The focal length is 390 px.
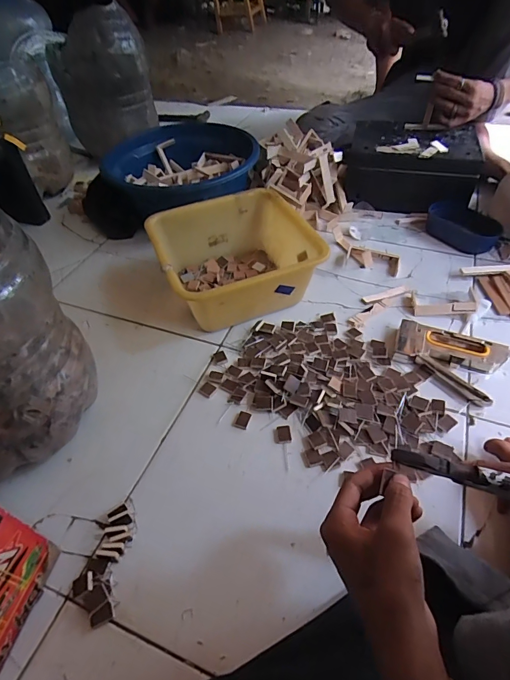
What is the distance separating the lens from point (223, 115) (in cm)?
146.6

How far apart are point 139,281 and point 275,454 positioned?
465mm

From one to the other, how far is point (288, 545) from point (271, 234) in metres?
0.584

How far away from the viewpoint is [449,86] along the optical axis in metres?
0.837

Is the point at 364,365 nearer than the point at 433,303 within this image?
Yes

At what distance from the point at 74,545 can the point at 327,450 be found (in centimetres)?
33.5

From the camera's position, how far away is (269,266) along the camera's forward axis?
799 millimetres

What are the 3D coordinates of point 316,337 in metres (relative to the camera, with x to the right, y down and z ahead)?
(0.106, -0.005, 0.671)

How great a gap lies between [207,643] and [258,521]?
131 mm

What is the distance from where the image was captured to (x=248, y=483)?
1.691 ft

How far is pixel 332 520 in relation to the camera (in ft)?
1.101

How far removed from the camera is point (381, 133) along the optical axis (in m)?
0.914

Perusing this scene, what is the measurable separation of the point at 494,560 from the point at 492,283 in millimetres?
503

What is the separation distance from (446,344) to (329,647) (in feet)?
1.521

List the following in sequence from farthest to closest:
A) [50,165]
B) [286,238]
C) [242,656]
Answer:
1. [50,165]
2. [286,238]
3. [242,656]

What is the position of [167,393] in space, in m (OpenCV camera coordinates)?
(-0.138, 0.084, 0.616)

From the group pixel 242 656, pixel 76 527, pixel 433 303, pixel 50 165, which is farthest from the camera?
pixel 50 165

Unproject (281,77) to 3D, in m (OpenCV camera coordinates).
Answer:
(0.161, -1.594, 2.382)

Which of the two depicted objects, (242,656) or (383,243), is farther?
(383,243)

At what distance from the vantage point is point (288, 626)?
0.407 m

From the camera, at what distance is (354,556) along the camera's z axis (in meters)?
0.309

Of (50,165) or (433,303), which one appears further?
(50,165)

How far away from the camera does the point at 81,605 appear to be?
1.385 feet
